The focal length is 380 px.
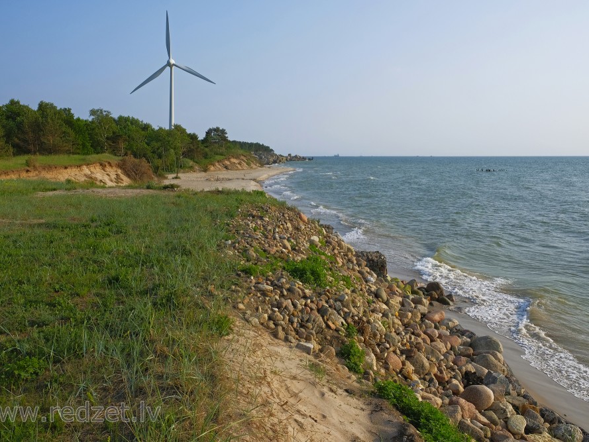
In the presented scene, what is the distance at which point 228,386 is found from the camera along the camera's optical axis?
426 cm

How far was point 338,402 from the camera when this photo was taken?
16.8 feet

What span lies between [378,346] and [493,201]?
37.1m

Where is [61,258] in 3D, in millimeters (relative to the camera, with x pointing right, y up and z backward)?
(-4805, -768, -7669)

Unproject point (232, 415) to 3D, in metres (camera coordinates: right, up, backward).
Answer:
(-0.64, -2.02, -3.89)

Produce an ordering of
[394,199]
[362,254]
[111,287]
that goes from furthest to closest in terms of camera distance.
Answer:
[394,199], [362,254], [111,287]

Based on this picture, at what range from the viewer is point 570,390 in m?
8.27

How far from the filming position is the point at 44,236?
9262 millimetres

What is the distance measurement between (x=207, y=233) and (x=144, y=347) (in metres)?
5.38

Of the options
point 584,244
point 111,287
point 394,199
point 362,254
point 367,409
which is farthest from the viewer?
point 394,199

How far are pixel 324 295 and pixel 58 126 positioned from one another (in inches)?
1806

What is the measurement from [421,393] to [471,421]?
891mm

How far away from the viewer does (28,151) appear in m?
43.0

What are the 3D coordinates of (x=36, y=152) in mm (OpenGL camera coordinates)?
(-29740, 7862, -42783)

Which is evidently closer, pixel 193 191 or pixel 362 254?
pixel 362 254

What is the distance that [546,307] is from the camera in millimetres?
12312

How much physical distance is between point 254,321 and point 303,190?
46037mm

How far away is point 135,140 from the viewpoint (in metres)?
55.7

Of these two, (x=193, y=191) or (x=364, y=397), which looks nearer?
(x=364, y=397)

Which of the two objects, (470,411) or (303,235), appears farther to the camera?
(303,235)

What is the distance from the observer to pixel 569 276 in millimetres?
15315

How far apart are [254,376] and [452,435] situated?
274cm

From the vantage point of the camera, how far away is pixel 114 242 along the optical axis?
28.7ft
